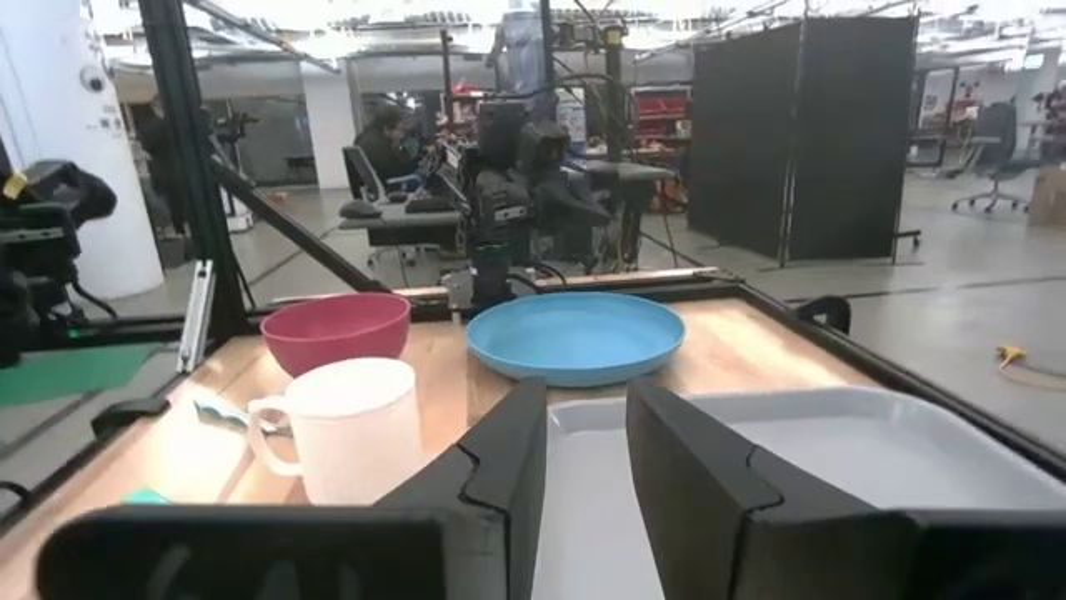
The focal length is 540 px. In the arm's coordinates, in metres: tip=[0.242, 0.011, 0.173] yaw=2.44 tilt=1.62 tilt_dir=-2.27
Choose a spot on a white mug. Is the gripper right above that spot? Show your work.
White mug: at (350, 402)
Where the gripper would land: below the image
Error right in the image: about -0.128 m
Error up in the image: about 0.206 m
Image right, in the arm's axes = (cos(yaw), sin(yaw)) = (cos(2.44), sin(2.44)) = (-0.764, 0.645)
Image up, in the arm's axes = (-sin(yaw), cos(yaw)) = (-0.645, -0.764)
Move = error right * image right + error up * image up = -0.128 * (-0.764, 0.645) + 0.206 * (-0.645, -0.764) = (-0.035, -0.240) m
Goal = tip + move = (0.242, 0.011) + (-0.035, -0.240) = (0.207, -0.229) m
Distance to move = sqrt((-0.035)^2 + (-0.240)^2) = 0.243 m
Lined up (within 0.02 m)? 0.243 >= 0.02, so no
